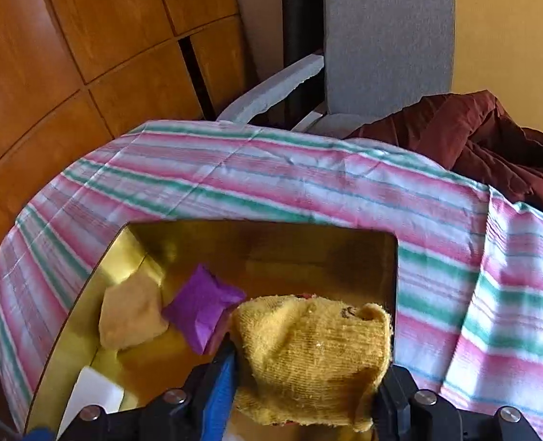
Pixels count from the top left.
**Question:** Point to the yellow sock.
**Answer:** <315, 358>

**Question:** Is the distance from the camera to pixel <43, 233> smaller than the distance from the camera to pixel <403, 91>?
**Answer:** Yes.

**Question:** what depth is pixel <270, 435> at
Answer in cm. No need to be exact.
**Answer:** 17 centimetres.

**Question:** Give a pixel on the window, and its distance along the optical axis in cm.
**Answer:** I'd need a view that shows the window, and this one doesn't.

